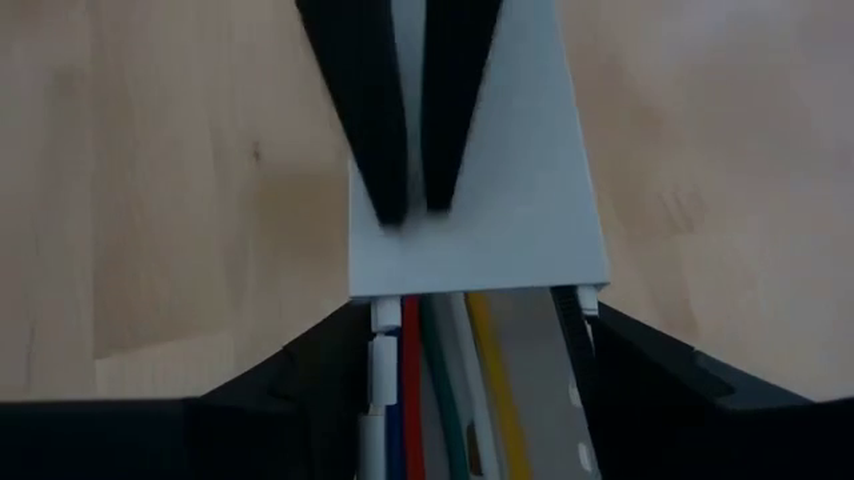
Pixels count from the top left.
### whats the distance gripper tips -> the flat white cover at [514, 200]
[A] 0.032 m
[B] 0.059 m
A

